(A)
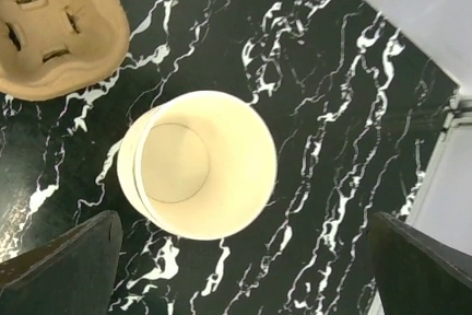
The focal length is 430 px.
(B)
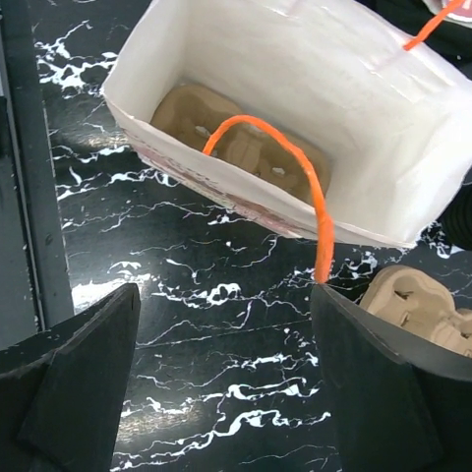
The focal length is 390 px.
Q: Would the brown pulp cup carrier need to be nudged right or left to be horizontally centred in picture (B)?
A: Left
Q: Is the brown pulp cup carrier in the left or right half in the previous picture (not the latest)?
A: Left
